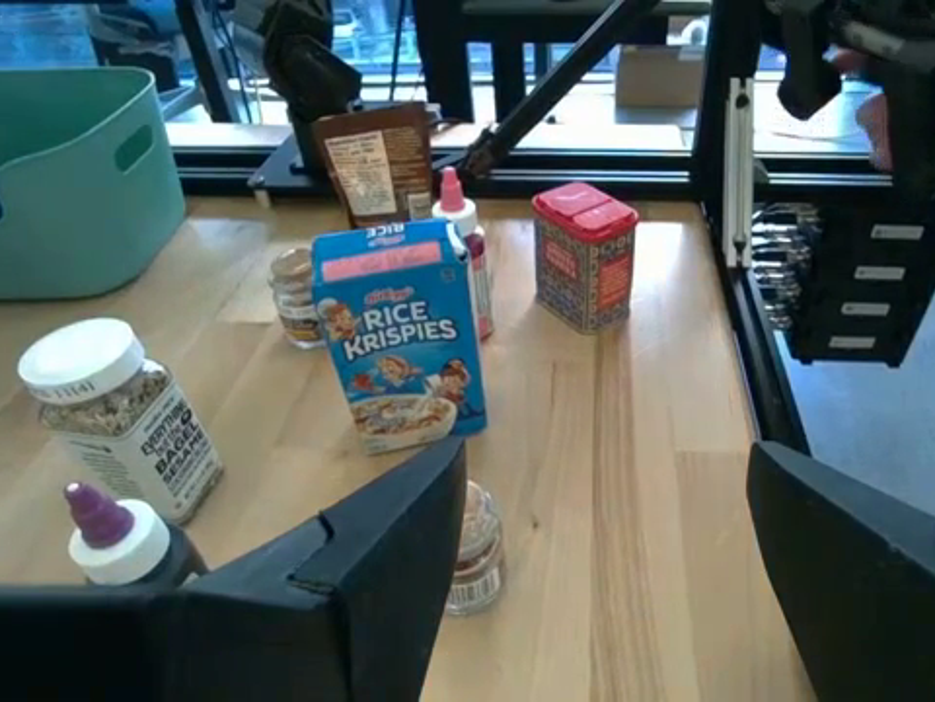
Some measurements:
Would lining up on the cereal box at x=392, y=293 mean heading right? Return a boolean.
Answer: false
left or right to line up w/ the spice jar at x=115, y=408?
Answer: left
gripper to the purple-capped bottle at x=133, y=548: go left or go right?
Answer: left
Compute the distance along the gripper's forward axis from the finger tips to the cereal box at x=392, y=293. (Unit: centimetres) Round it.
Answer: ~20 centimetres
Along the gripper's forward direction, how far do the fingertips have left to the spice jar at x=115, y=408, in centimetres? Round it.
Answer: ~16 centimetres
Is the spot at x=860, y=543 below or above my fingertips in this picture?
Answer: below
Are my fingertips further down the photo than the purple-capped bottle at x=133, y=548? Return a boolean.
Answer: false
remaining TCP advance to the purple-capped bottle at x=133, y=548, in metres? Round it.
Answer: ~0.09 metres
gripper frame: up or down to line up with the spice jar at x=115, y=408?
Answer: down
